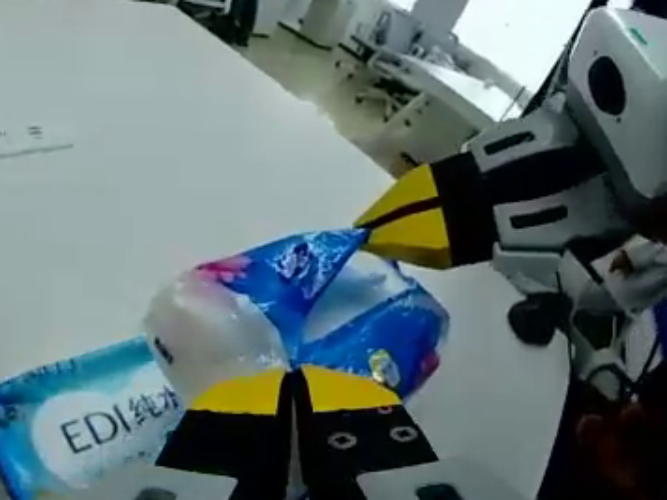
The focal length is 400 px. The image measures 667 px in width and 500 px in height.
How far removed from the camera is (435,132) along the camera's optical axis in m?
2.658

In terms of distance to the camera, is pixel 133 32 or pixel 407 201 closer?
pixel 407 201

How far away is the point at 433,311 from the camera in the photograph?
17.8 centimetres

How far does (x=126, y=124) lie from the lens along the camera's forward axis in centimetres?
40.4

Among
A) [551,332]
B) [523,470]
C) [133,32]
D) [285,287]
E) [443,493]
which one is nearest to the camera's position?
[443,493]

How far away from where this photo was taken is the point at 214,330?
131mm

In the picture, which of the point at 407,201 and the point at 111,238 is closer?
the point at 407,201

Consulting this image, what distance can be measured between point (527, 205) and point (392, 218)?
6.4cm

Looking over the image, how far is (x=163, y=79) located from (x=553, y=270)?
575 millimetres

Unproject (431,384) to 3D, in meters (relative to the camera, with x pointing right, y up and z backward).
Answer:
(0.092, -0.127, -0.347)

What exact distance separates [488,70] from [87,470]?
4.713 meters

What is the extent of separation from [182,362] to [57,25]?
0.713 metres

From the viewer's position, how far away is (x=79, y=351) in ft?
0.713

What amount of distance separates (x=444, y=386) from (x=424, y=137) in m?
2.606

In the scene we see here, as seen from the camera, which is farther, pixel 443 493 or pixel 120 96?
pixel 120 96

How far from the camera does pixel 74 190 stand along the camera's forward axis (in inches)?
11.89

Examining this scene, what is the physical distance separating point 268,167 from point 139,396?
1.134 feet

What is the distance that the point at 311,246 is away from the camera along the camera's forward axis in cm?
15.6

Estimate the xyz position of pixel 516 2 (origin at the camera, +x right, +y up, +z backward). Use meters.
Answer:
(2.197, 2.718, -3.553)

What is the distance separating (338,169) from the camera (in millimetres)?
561

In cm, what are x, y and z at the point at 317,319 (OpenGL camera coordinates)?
(-0.6, -2.6, -14.6)

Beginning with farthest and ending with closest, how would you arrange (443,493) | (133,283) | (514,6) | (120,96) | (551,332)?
(514,6), (551,332), (120,96), (133,283), (443,493)

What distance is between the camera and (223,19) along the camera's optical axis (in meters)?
2.924
